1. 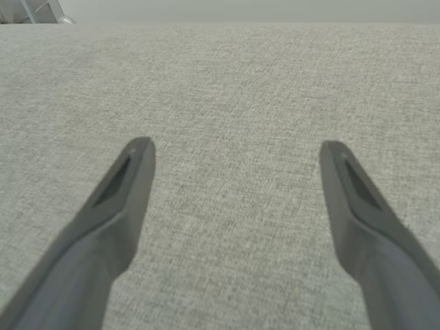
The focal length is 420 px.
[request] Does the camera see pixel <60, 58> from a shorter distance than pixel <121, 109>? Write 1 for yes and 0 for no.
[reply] 0
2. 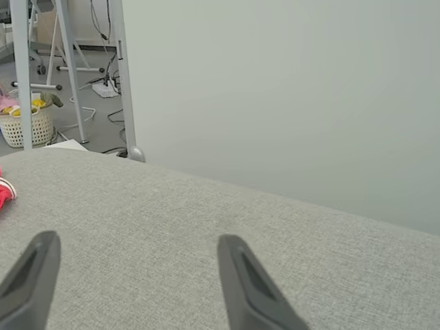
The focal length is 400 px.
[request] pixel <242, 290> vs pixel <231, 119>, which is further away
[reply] pixel <231, 119>
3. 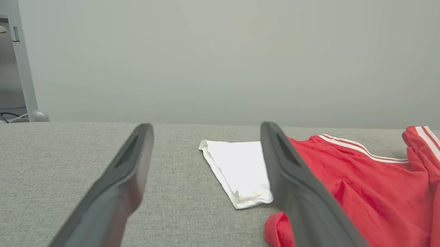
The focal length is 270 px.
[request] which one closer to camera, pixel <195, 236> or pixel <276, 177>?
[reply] pixel <276, 177>
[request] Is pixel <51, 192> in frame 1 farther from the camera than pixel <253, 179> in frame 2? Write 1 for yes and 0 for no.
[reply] 0
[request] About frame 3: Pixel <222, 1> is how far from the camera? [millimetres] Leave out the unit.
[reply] 537
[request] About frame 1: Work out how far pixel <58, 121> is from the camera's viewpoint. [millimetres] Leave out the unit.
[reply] 216
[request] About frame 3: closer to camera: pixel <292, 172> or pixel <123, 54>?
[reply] pixel <292, 172>
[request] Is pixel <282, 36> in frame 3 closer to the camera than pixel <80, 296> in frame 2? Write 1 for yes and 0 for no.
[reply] 0
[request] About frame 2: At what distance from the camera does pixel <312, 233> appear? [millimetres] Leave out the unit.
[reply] 334
